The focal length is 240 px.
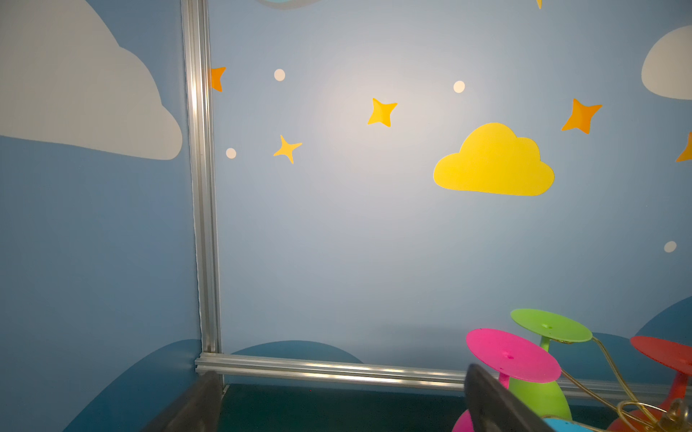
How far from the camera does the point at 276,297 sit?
0.566 metres

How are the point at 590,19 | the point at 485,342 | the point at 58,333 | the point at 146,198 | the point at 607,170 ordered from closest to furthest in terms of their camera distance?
the point at 485,342 < the point at 58,333 < the point at 146,198 < the point at 590,19 < the point at 607,170

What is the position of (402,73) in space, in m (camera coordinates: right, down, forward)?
(0.118, -0.298, 0.465)

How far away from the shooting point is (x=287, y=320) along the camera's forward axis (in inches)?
22.78

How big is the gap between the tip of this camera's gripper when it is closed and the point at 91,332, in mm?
393

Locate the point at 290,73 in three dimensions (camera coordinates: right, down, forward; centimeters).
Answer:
(-9.7, -30.0, 46.7)

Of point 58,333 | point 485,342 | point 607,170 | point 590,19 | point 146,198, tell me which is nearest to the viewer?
point 485,342

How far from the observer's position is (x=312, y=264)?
0.548m

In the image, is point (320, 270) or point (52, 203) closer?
point (52, 203)

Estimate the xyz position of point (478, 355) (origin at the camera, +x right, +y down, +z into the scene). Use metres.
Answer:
(0.130, 0.101, 0.229)

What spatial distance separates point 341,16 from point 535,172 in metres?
0.477

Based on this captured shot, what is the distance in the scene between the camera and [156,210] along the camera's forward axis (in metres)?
0.407

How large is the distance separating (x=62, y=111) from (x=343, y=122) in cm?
38.8

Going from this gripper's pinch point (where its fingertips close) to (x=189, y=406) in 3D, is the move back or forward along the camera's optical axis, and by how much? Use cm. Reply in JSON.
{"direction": "back", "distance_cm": 2.0}

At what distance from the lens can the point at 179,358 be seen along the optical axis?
0.487 metres

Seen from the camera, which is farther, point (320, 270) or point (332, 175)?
point (320, 270)

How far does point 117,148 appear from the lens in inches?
13.04

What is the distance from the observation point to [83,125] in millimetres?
289

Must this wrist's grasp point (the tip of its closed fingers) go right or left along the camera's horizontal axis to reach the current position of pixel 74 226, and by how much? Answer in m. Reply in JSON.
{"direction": "left", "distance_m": 0.312}

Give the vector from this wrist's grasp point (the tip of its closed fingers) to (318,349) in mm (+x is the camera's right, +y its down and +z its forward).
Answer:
(-53, 196, 499)

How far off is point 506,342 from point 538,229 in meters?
0.398

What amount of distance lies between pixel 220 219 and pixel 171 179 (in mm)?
119

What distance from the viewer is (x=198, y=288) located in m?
0.534

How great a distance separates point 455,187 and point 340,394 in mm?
517

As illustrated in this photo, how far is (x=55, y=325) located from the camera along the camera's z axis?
27.2cm

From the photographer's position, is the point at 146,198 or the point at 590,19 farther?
the point at 590,19

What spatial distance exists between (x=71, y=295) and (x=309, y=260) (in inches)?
14.13
